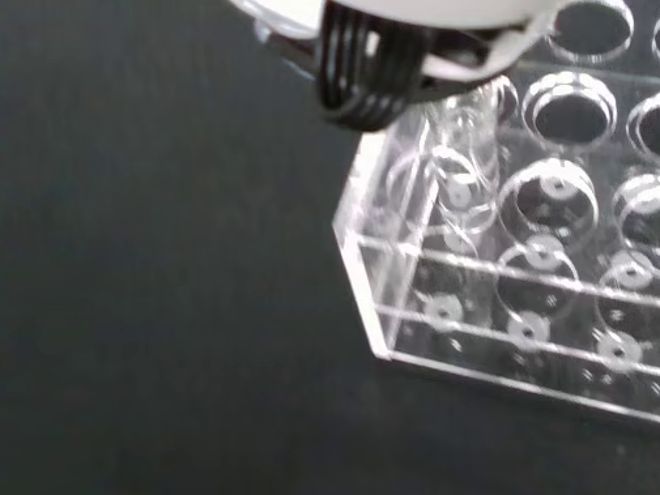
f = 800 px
Need the farther of the surface at <141, 0> and the surface at <127, 255> from the camera. Answer in a sentence.

Between the surface at <141, 0> and the surface at <127, 255>, the object deeper in the scene is the surface at <141, 0>.

What distance is the surface at <608, 239> from the camera at? Answer in a sentence.

The camera is separated from the surface at <608, 239> by 23.0 centimetres.

I'm checking: the surface at <97, 388> further than 30 centimetres from the camera?

No.

Please tell me the depth of the surface at <307, 257> as seen from the camera. Answer in a sentence.

The depth of the surface at <307, 257> is 24.6 centimetres.

